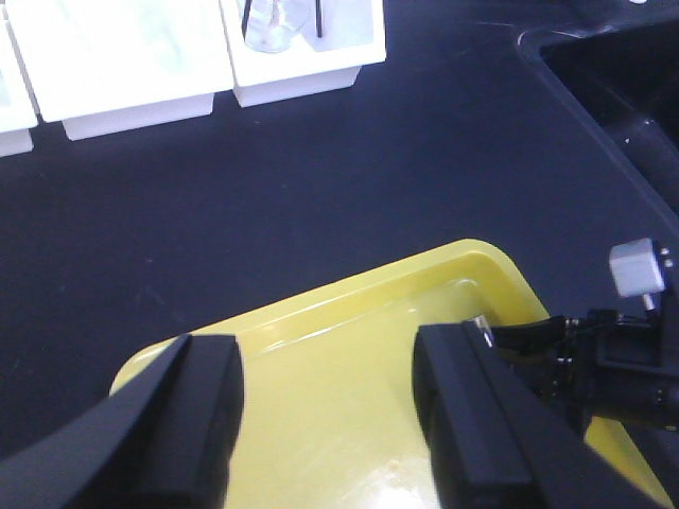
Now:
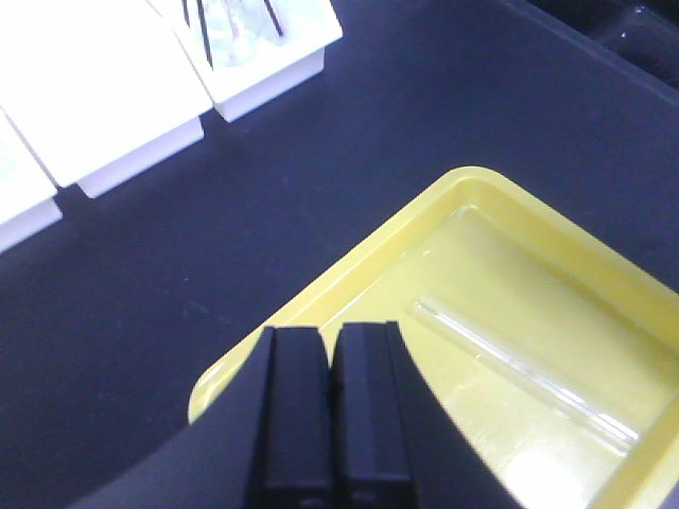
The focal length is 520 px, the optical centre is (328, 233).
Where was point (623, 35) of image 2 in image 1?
[626, 140]
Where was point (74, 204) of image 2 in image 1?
[50, 140]
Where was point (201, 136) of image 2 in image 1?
[208, 112]
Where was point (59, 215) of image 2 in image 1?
[30, 148]
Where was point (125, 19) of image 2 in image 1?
out of view
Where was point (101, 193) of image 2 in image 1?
[83, 138]
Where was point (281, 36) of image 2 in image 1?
[320, 38]
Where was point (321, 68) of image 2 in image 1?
[351, 84]
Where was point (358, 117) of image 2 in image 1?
[374, 145]
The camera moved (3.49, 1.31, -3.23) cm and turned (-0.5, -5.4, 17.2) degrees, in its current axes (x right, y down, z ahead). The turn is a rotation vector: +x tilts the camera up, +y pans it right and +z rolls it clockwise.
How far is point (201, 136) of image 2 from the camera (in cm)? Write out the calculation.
In image 1: (208, 112)
Lens distortion: small
Without the rotation = (208, 112) rotated by (0.5, 5.4, -17.2) degrees = (228, 143)
Disparity in x = 228 - 201 = 27 px
Pixels from centre = 228 - 328 = -100 px
Depth = (focal length * move right - pixels from centre * move ahead) / disparity = (520 * 3.49 - (-100) * (-3.23)) / 27 = (1814.8 - 323) / 27 = 1491.8 / 27 = 55.3 cm
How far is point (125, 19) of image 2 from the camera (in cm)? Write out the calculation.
In image 1: out of view, so can't triangulate
Depth by eye ~ 49.9 cm
